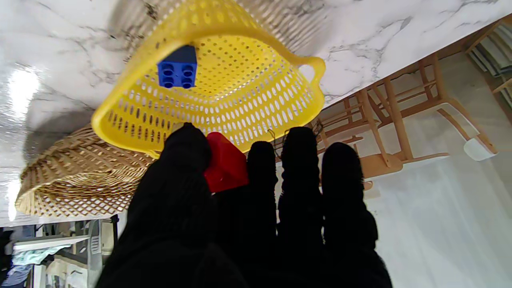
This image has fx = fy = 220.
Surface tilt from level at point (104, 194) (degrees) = 62 deg
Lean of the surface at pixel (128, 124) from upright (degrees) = 16 deg
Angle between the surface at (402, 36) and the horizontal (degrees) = 0 deg
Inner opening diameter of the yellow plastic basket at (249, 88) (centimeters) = 16.9 centimetres
